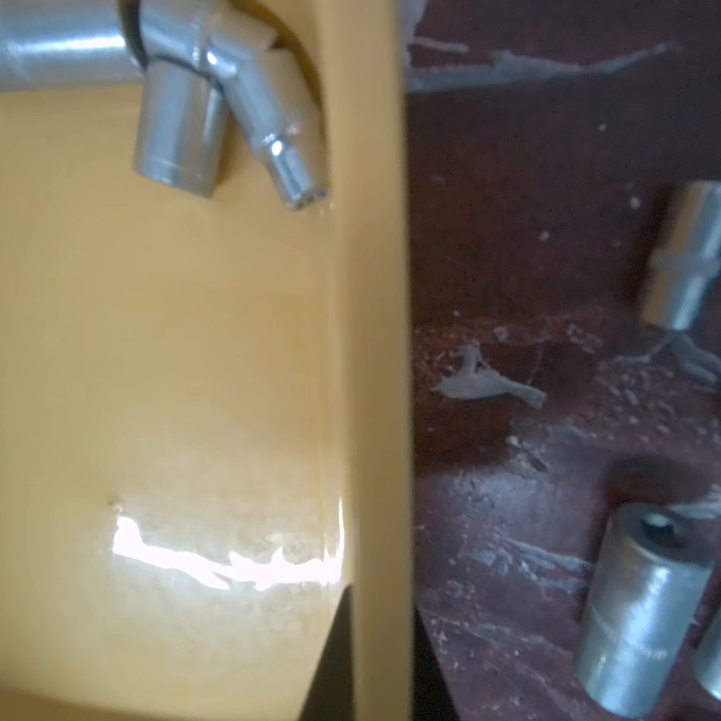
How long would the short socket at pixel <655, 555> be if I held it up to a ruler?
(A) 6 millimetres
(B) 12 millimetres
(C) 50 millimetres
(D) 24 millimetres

C

